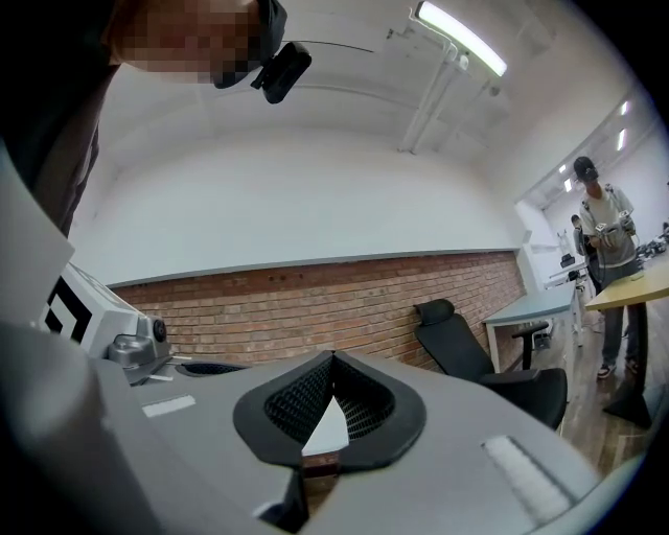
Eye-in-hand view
| the surface at (317, 130) camera depth | 1471 millimeters |
| the surface at (255, 217) camera depth | 945 millimeters |
| the surface at (335, 132) camera depth | 1504 millimeters |
| the surface at (264, 325) camera depth | 858 millimeters |
| the surface at (263, 201) camera depth | 1002 millimeters |
| the surface at (282, 125) camera depth | 1427 millimeters |
